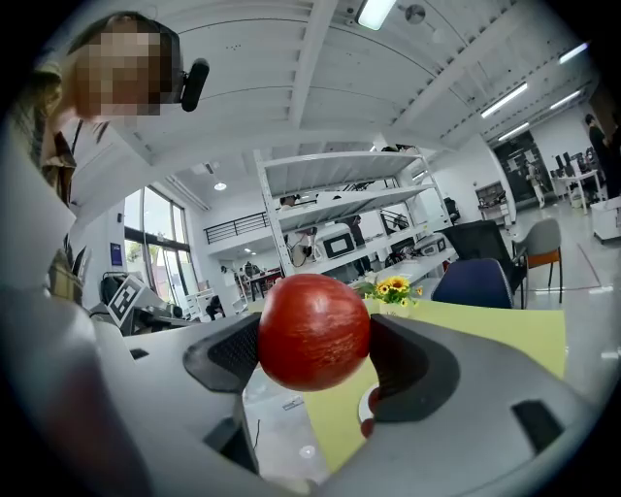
the surface at (345, 182) depth (from camera) ... 1.79 meters
the surface at (267, 237) depth (from camera) ... 6.66 meters
the surface at (181, 266) depth (from camera) ... 4.29 meters
the surface at (194, 277) depth (from camera) ... 4.88 meters
the surface at (436, 202) depth (from camera) ... 3.91 meters
the surface at (447, 219) depth (from camera) ... 1.44 meters
range the surface at (194, 277) to the surface at (267, 237) ... 3.60 meters
